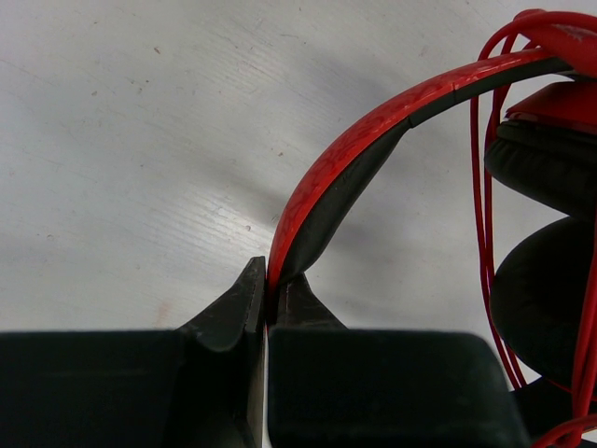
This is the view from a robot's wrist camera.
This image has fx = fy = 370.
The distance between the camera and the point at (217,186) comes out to 24.3cm.
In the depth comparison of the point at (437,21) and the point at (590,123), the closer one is the point at (590,123).
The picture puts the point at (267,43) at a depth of 22.0cm.
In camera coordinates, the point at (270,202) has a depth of 25.5cm.
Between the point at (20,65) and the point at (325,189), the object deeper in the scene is the point at (20,65).
